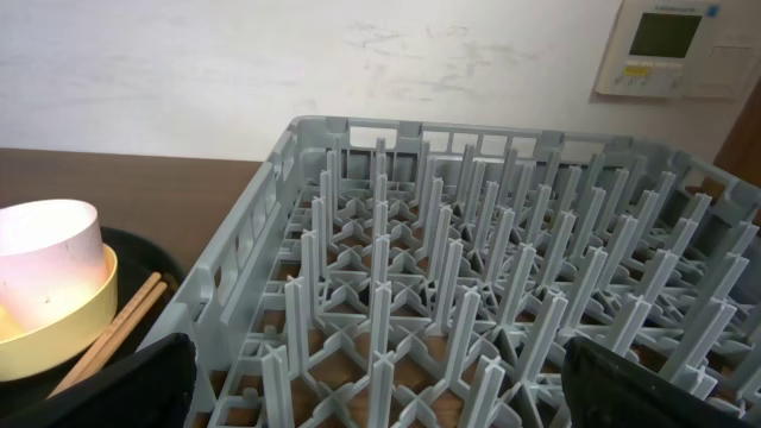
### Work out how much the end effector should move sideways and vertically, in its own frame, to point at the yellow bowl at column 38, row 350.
22 cm left / 12 cm down

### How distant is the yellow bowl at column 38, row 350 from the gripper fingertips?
28 cm

